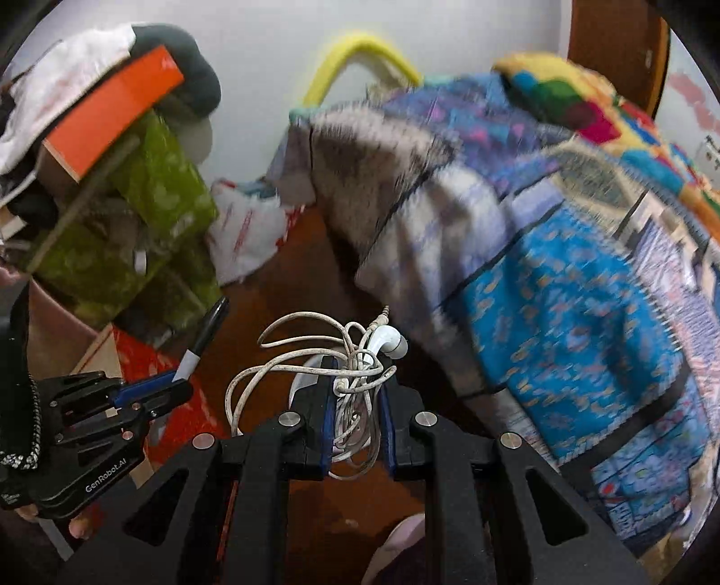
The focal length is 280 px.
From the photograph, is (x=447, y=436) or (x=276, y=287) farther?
(x=276, y=287)

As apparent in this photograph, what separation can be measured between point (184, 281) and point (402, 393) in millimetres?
753

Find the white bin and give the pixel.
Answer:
(305, 382)

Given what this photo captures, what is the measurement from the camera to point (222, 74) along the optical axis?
59.9cm

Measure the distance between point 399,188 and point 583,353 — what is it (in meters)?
0.263

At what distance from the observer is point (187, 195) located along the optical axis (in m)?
0.451

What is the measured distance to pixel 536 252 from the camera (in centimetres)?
22.6

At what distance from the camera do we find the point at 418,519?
0.430 meters

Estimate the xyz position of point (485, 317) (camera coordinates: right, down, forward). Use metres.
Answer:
(0.137, 0.021, 0.260)

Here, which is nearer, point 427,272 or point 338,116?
point 427,272

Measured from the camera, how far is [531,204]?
24.9 cm

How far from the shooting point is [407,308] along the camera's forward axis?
334 millimetres

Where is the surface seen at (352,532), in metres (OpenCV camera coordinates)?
(0.002, 0.540, 0.469)

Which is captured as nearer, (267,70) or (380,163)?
(380,163)

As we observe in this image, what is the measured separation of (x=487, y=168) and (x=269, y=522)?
354mm

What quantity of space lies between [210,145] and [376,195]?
2.608ft

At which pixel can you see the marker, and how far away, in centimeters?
(202, 337), 17.6 centimeters

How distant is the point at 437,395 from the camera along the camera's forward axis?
1.993ft

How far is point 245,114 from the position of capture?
761 millimetres
